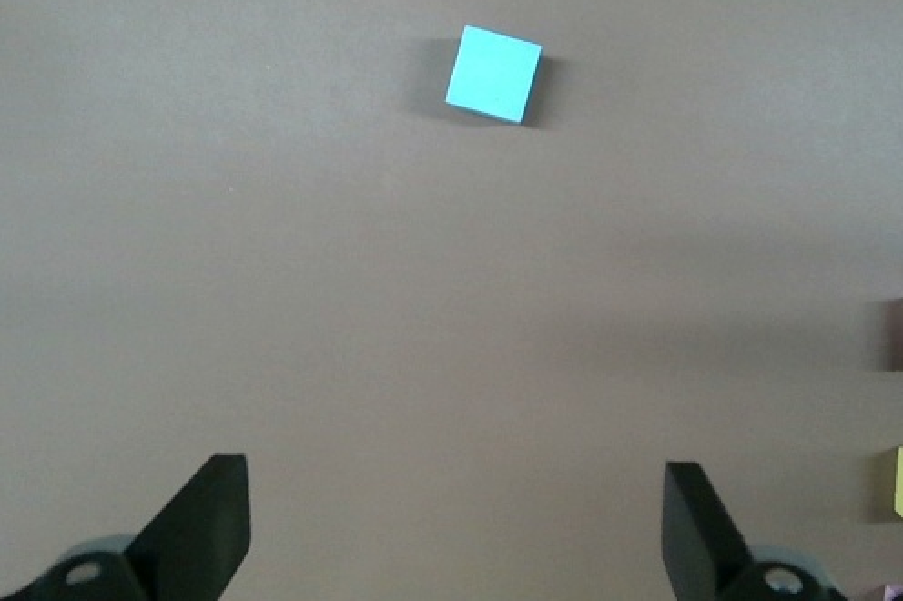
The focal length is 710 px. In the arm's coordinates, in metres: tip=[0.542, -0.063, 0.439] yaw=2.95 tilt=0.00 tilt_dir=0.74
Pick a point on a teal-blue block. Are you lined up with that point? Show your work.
Teal-blue block: at (492, 77)
Going straight down, the gripper lands at: (490, 257)
Gap right in the image: about 0.006 m
Gap up in the image: about 0.144 m
Image right, in the arm's axes = (cos(yaw), sin(yaw)) = (cos(2.95), sin(2.95)) = (-0.982, 0.190)
Image up, in the arm's axes = (-sin(yaw), cos(yaw)) = (-0.190, -0.982)
Move = gap right * image right + gap up * image up = 0.006 * (-0.982, 0.190) + 0.144 * (-0.190, -0.982) = (-0.033, -0.140) m
Goal = tip + move = (0.542, -0.063) + (-0.033, -0.140) = (0.509, -0.203) m
Length of the move = sqrt((-0.033)^2 + (-0.140)^2) = 0.144 m
Lined up (within 0.02 m)? 0.144 >= 0.02, so no
